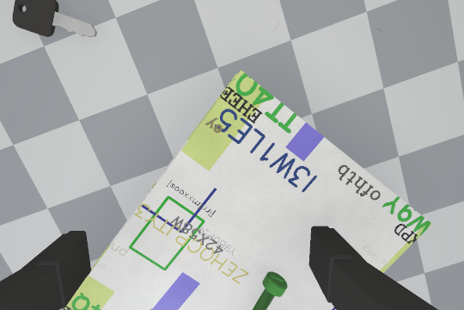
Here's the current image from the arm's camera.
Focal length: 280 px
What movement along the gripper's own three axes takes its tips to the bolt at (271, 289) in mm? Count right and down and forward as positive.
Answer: [+35, +21, -2]
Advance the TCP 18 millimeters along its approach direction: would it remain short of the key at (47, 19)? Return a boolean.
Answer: True
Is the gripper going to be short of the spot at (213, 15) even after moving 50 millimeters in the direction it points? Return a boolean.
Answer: False
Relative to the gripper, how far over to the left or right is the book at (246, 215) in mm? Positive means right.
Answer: +22
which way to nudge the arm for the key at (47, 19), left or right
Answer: left
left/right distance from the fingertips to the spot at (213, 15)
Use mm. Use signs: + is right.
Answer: +7
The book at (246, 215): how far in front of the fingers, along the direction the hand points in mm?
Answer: 9
